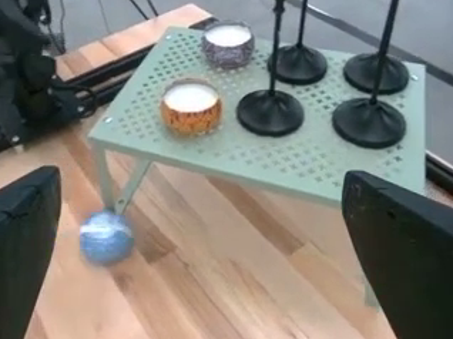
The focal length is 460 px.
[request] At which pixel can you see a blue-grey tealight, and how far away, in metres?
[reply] (x=106, y=235), 0.527 meters
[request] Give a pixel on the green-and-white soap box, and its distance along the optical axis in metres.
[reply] I don't see any green-and-white soap box in this image.
